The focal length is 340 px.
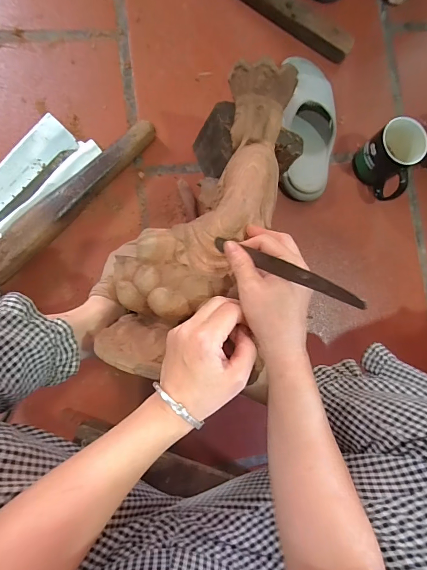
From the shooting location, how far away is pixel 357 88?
0.648 metres

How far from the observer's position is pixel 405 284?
25.09 inches

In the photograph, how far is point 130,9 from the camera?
1.980ft

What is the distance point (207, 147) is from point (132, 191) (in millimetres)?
148

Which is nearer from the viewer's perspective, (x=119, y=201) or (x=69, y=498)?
(x=69, y=498)

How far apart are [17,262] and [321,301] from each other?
50.5 centimetres

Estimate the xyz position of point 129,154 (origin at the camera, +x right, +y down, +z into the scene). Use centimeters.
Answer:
(-13.8, -21.7, 56.2)

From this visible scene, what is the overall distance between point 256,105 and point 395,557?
48.2 cm

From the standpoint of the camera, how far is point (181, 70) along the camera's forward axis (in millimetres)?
618

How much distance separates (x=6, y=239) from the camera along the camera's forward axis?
1.681 ft

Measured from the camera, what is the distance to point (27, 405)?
1.749ft

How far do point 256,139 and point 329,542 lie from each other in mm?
415

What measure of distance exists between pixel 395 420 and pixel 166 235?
1.019ft

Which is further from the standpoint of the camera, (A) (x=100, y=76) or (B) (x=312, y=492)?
(A) (x=100, y=76)

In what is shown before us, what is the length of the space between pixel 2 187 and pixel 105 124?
0.655 ft

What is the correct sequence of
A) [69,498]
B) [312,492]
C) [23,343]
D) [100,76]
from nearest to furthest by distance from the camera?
[69,498] < [312,492] < [23,343] < [100,76]

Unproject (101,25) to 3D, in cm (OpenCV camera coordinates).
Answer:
(-19.7, -45.7, 59.7)

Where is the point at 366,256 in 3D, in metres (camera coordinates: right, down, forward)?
(0.285, -0.052, 0.628)

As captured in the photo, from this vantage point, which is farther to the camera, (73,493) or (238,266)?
(238,266)

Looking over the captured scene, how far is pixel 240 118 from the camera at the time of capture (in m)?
0.429

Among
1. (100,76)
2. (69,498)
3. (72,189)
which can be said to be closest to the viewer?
(69,498)

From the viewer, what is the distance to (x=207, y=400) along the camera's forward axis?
0.979 feet

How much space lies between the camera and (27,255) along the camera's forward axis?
52.4cm
